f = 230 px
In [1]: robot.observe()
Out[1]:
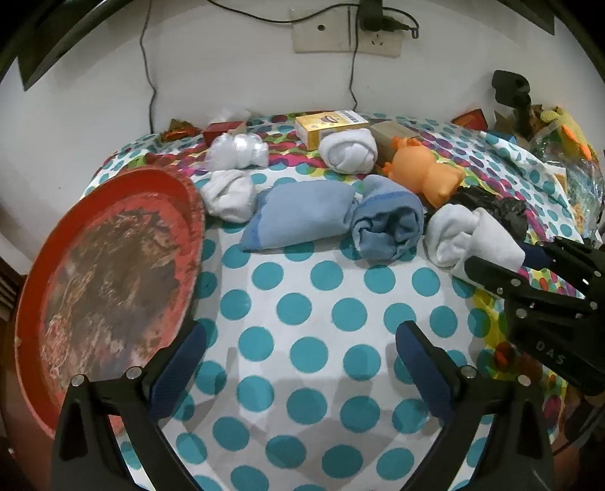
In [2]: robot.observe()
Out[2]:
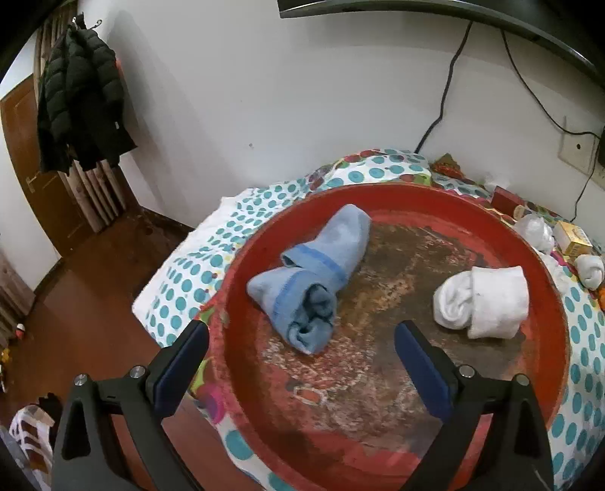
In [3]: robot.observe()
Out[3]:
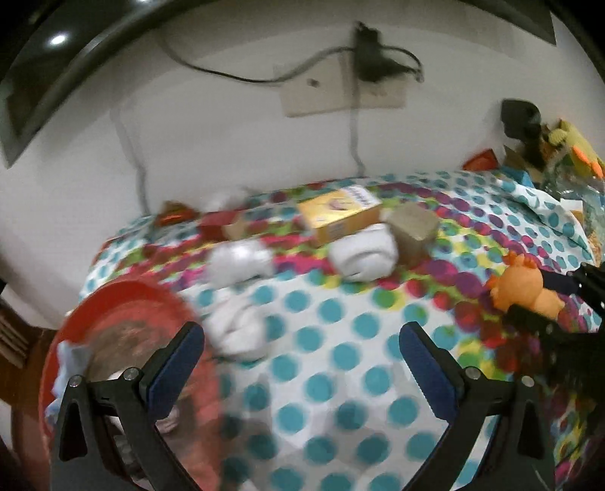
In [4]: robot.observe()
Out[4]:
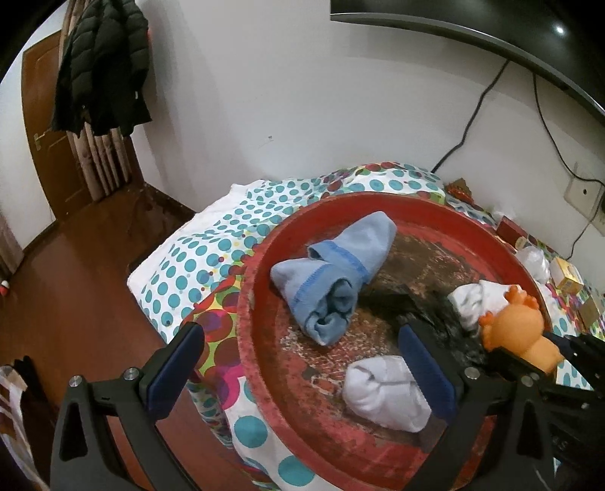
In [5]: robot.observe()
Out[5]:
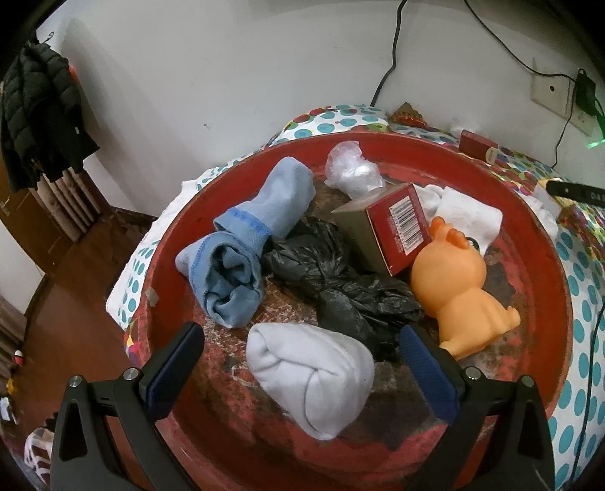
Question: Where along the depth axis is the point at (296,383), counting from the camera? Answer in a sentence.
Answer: From the lens, the point at (296,383) is about 8.1 centimetres away.

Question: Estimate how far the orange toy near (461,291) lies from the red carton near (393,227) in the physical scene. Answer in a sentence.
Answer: The real-world distance between the red carton near (393,227) and the orange toy near (461,291) is approximately 5.2 centimetres.

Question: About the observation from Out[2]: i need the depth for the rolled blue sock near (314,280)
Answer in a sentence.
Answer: The distance from the camera to the rolled blue sock near (314,280) is 15.5 centimetres.

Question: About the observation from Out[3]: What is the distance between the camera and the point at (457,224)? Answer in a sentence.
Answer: The point at (457,224) lies at roughly 24.7 centimetres from the camera.

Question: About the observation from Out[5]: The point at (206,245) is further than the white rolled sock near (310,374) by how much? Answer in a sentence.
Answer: From the viewpoint, the point at (206,245) is farther than the white rolled sock near (310,374) by approximately 5.1 centimetres.

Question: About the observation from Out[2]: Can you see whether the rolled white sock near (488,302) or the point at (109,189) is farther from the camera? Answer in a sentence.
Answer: Out of the rolled white sock near (488,302) and the point at (109,189), the one further from the camera is the point at (109,189).

